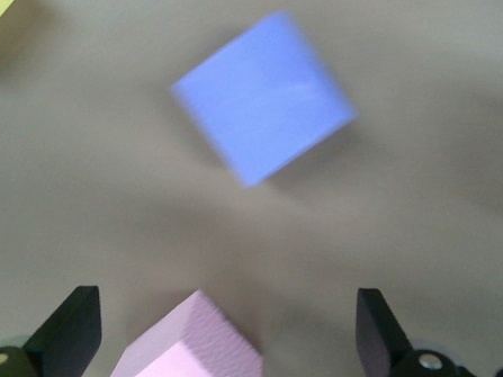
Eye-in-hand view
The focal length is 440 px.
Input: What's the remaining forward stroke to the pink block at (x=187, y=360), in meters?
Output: 0.043 meters
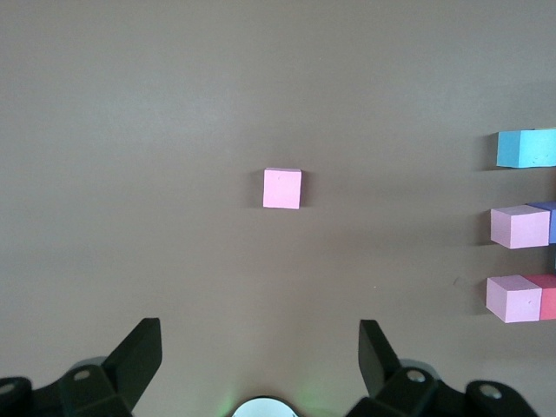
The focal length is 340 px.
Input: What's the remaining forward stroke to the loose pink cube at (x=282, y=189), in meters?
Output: 0.400 meters
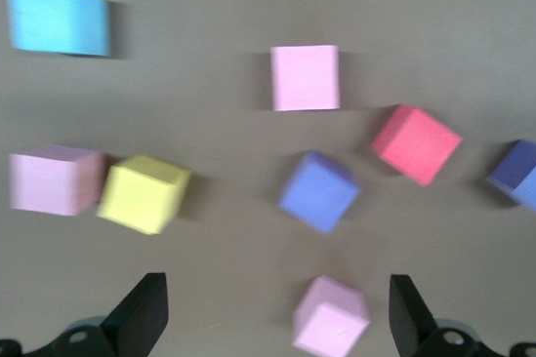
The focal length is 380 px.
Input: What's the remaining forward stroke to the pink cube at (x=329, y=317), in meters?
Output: 0.251 meters
